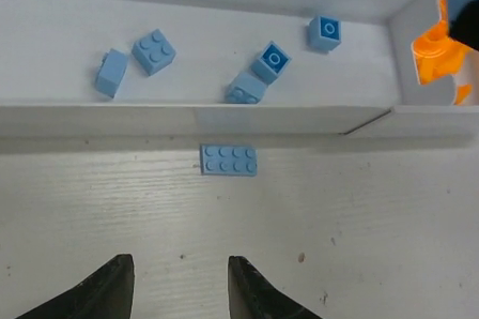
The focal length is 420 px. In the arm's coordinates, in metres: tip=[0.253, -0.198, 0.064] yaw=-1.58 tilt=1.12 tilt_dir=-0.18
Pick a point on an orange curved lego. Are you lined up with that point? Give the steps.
Orange curved lego: at (438, 55)
Where the gripper would land if it went straight down: (149, 276)
Offset right in the image: about 0.188 m
Offset up in the image: about 0.148 m
Image right, in the arm's axes = (cos(yaw), sin(yaw)) = (cos(-1.58), sin(-1.58)) = (-0.009, -1.000)
Image up, in the arm's axes = (-sin(yaw), cos(yaw)) = (1.000, -0.009)
Move = offset right * image right + offset up * image up = 0.188 * (-0.009, -1.000) + 0.148 * (1.000, -0.009) = (0.146, -0.189) m
Goal = tip + move = (0.253, -0.198) + (0.146, -0.189) = (0.399, -0.387) m
Distance to move = sqrt(0.146^2 + (-0.189)^2) = 0.239 m
Lined up (within 0.02 m)? 0.239 >= 0.02, so no
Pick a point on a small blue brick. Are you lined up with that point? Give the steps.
Small blue brick: at (219, 160)
Where the gripper would land if it went straight down: (149, 276)
Offset right in the image: about 0.035 m
Offset up in the image: about 0.062 m
Image right, in the arm's axes = (cos(yaw), sin(yaw)) = (cos(-1.58), sin(-1.58)) = (-0.009, -1.000)
Image up, in the arm's axes = (-sin(yaw), cos(yaw)) = (1.000, -0.009)
Move = offset right * image right + offset up * image up = 0.035 * (-0.009, -1.000) + 0.062 * (1.000, -0.009) = (0.062, -0.036) m
Goal = tip + move = (0.253, -0.198) + (0.062, -0.036) = (0.315, -0.234) m
Distance to move = sqrt(0.062^2 + (-0.036)^2) = 0.072 m
Lined up (within 0.02 m)? 0.072 >= 0.02, so no
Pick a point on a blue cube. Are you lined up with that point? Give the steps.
Blue cube: at (272, 62)
Where the gripper would land if it went straight down: (149, 276)
Offset right in the image: about 0.061 m
Offset up in the image: about 0.117 m
Image right, in the arm's axes = (cos(yaw), sin(yaw)) = (cos(-1.58), sin(-1.58)) = (-0.009, -1.000)
Image up, in the arm's axes = (-sin(yaw), cos(yaw)) = (1.000, -0.009)
Move = offset right * image right + offset up * image up = 0.061 * (-0.009, -1.000) + 0.117 * (1.000, -0.009) = (0.116, -0.062) m
Goal = tip + move = (0.253, -0.198) + (0.116, -0.062) = (0.369, -0.260) m
Distance to move = sqrt(0.116^2 + (-0.062)^2) = 0.132 m
Lined up (within 0.02 m)? 0.132 >= 0.02, so no
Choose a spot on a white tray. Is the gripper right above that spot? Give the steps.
White tray: at (36, 19)
Where the gripper would land if it went straight down: (149, 276)
Offset right in the image: about -0.060 m
Offset up in the image: about 0.122 m
Image right, in the arm's axes = (cos(yaw), sin(yaw)) = (cos(-1.58), sin(-1.58)) = (-0.009, -1.000)
Image up, in the arm's axes = (-sin(yaw), cos(yaw)) = (1.000, -0.009)
Move = offset right * image right + offset up * image up = -0.060 * (-0.009, -1.000) + 0.122 * (1.000, -0.009) = (0.123, 0.059) m
Goal = tip + move = (0.253, -0.198) + (0.123, 0.059) = (0.376, -0.139) m
Distance to move = sqrt(0.123^2 + 0.059^2) = 0.136 m
Lined up (within 0.02 m)? 0.136 >= 0.02, so no
